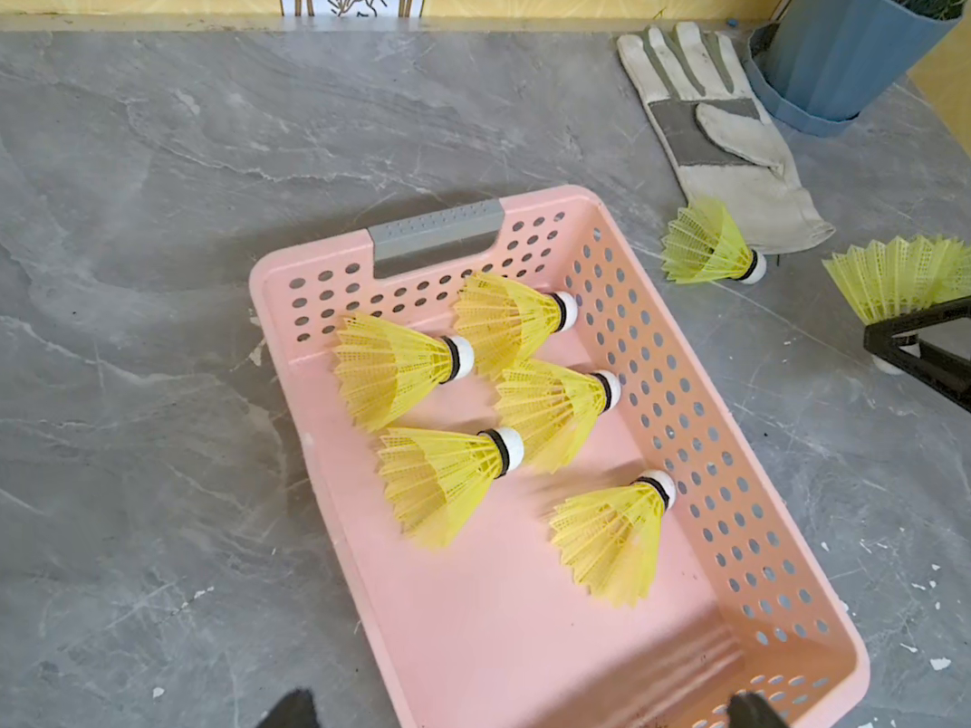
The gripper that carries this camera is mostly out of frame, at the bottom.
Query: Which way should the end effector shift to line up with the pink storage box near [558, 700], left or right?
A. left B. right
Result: B. right
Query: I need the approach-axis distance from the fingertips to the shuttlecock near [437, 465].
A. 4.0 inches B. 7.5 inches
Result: B. 7.5 inches
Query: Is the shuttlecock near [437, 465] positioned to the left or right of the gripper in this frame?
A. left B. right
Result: A. left
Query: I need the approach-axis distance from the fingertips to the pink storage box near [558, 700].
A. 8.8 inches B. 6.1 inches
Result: B. 6.1 inches
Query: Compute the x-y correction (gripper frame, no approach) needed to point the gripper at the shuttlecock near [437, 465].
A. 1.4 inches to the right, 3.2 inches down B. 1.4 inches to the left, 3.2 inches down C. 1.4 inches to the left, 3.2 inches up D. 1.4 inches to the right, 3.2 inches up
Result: B. 1.4 inches to the left, 3.2 inches down
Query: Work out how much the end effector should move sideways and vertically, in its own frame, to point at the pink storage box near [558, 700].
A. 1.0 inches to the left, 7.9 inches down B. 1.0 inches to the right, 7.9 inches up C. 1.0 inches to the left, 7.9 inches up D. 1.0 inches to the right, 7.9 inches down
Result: D. 1.0 inches to the right, 7.9 inches down
